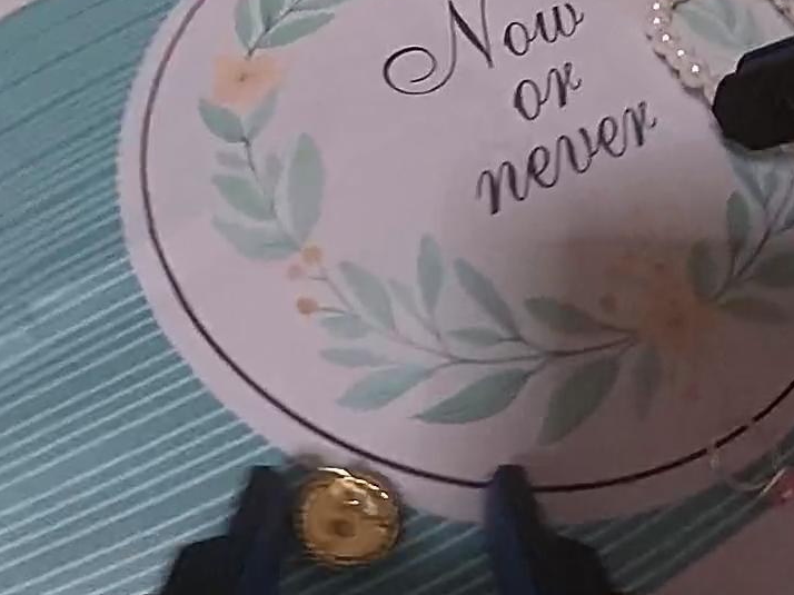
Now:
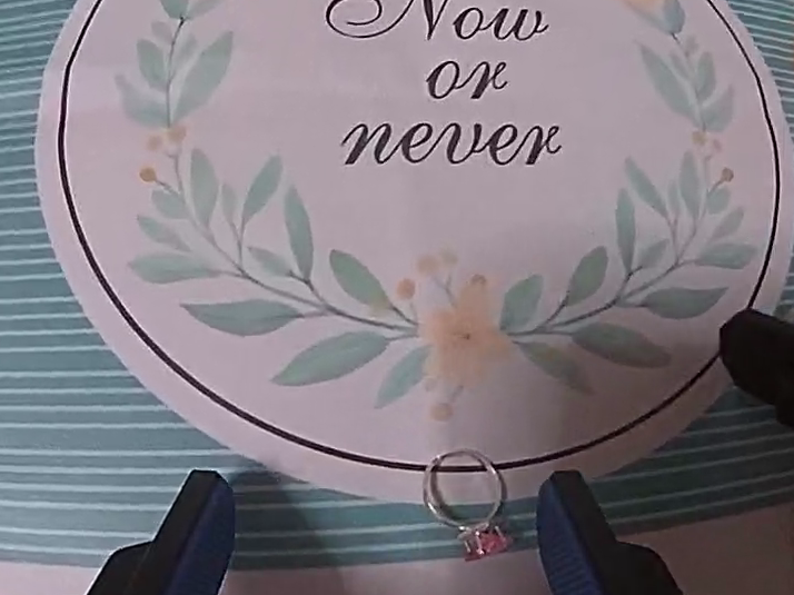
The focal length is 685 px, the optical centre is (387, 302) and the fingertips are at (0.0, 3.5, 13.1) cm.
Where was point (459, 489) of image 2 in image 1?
[735, 456]
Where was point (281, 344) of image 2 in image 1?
[528, 407]
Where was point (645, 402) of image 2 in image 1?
out of view
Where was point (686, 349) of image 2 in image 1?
out of view
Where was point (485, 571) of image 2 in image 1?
out of view
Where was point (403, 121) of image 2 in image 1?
[518, 153]
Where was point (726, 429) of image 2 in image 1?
out of view
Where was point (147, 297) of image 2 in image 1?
[375, 426]
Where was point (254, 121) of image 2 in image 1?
[382, 211]
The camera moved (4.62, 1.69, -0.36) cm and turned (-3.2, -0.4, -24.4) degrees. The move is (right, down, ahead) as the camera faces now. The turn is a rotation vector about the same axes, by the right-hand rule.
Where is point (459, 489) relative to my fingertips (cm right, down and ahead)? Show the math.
In image 1: (735, 456)
Lens distortion: too large to triangulate
Depth by eye ≈ 14.8 cm
Right of the camera ≈ 1.6 cm
Down from the camera ≈ 4.2 cm
From the fingertips = (right, down, depth) - fingertips = (1.6, 4.2, 14.8) - (0.0, 3.5, 13.1) = (1.6, 0.7, 1.7) cm
Between the fingers? maybe
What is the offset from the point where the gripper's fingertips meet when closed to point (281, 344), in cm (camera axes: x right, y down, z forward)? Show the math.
In image 1: (528, 407)
Lens distortion: small
Corrected for the turn = (528, 407) rotated by (3.2, 0.4, 24.4) degrees = (484, 419)
Shift in x = 484 - 281 = 203 px
Pixels from centre = 484 - 387 = 97 px
Depth = (focal length × move right - pixels from centre × move ahead) / shift = (685 × 4.62 - 97 × (-0.36)) / 203 = (3164.7 - (-34.92)) / 203 = 3199.62 / 203 = 15.8 cm
Right of the camera = (x - centre x) × depth / focal length = (281 - 387) × 15.8 / 685 = -2.4 cm
Down from the camera = (y - centre y) × depth / focal length = (344 - 302) × 15.8 / 685 = 1.0 cm
From the fingertips = (right, down, depth) - fingertips = (-2.4, 1.0, 15.8) - (0.0, 3.5, 13.1) = (-2.4, -2.5, 2.7) cm
Between the fingers? no
